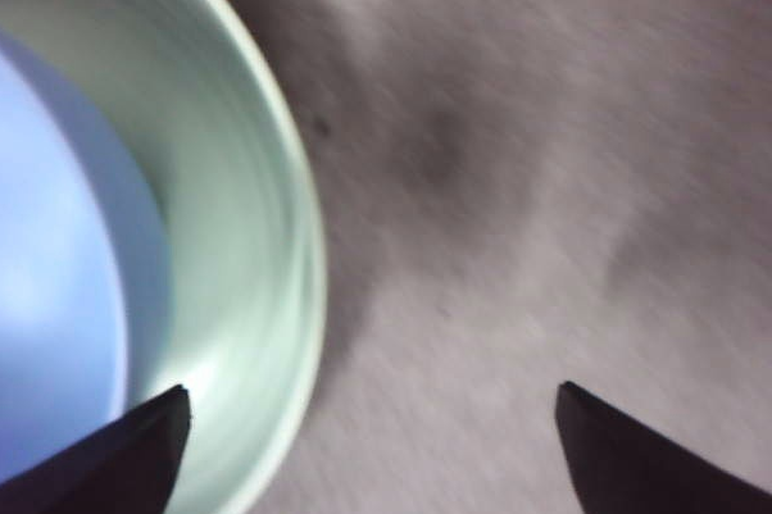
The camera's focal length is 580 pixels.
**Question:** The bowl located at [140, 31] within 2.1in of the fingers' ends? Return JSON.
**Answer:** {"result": false}

